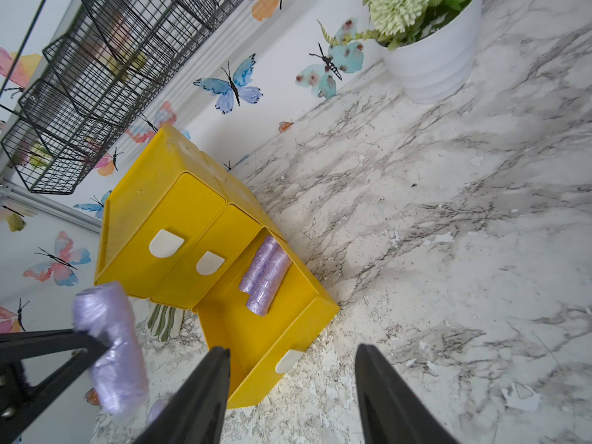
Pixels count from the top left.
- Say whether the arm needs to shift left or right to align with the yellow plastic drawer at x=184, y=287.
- left
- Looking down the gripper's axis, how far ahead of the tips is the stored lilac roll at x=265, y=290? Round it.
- 24 cm
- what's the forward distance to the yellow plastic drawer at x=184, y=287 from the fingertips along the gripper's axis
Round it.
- 24 cm
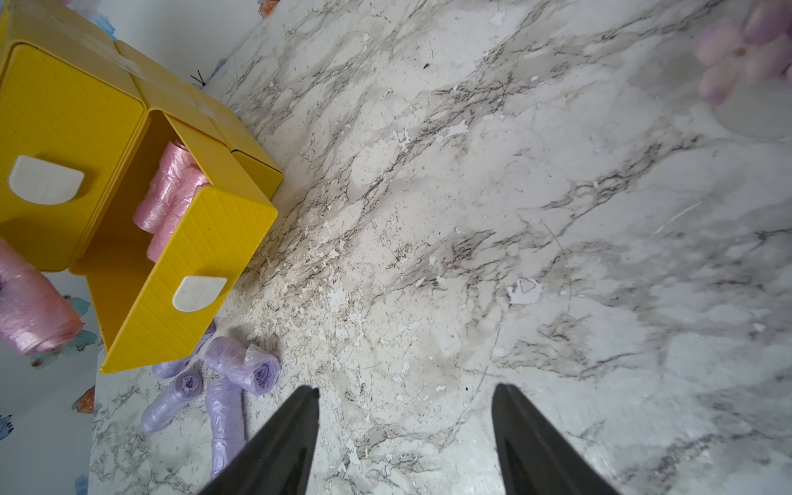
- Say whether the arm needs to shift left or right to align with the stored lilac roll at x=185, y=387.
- left
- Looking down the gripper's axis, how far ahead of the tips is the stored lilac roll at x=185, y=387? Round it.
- 19 cm
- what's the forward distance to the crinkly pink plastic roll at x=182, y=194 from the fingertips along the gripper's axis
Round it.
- 20 cm
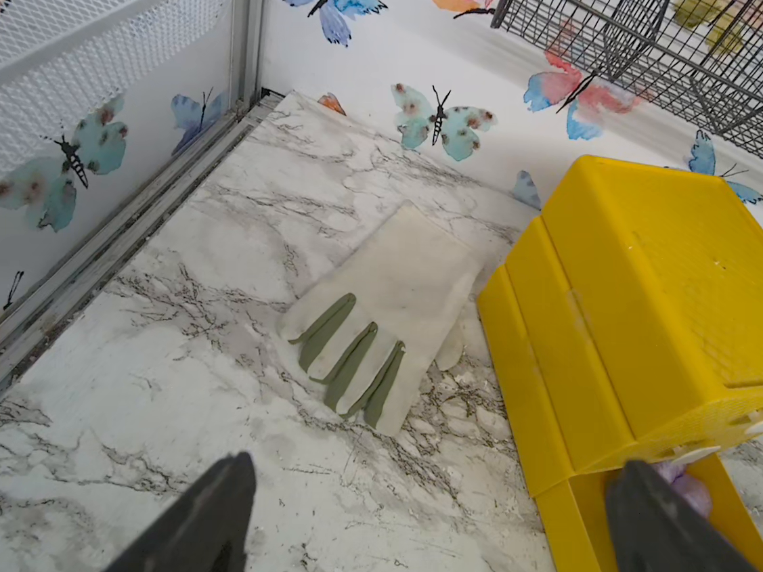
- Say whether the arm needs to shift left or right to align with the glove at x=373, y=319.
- left
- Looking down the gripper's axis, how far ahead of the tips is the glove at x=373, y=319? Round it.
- 31 cm
